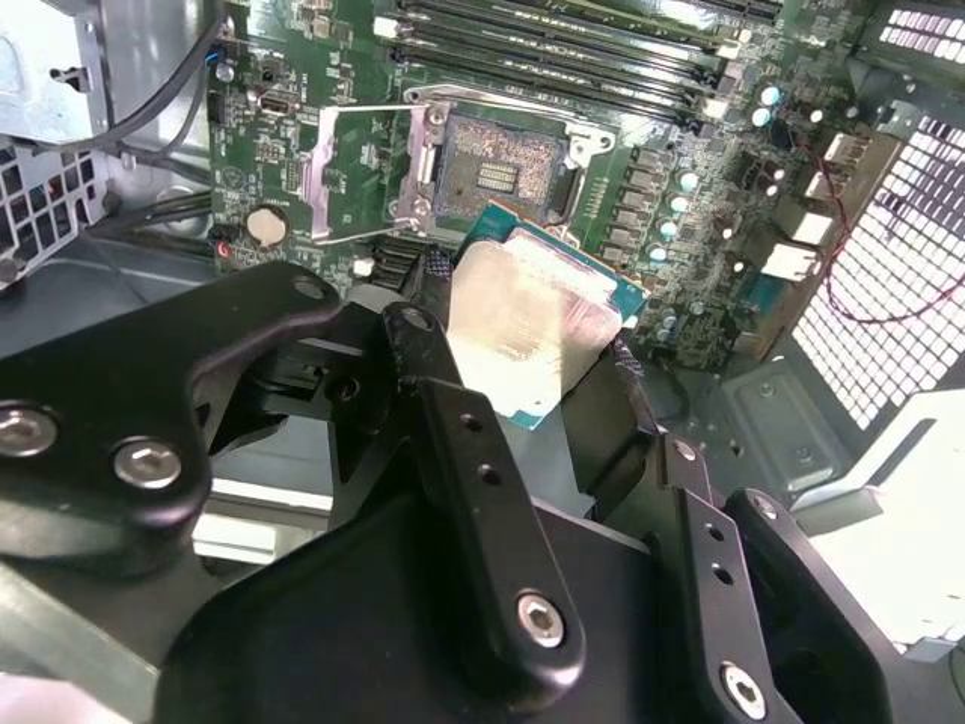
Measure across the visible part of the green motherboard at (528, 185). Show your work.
Physical size ≈ 29.6 cm
Edge pixels: (214, 185), (801, 185)
Apparent size = 801 - 214 = 587 px
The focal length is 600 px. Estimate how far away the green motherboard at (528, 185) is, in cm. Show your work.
Depth = focal length · physical size / apparent size = 600 · 29.6 / 587 = 30.3 cm
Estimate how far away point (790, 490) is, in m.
0.249
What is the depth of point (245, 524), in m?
0.253
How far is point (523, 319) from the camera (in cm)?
14.4
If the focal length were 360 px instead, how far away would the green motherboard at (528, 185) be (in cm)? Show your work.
Depth = focal length · physical size / apparent size = 360 · 29.6 / 587 = 18.2 cm
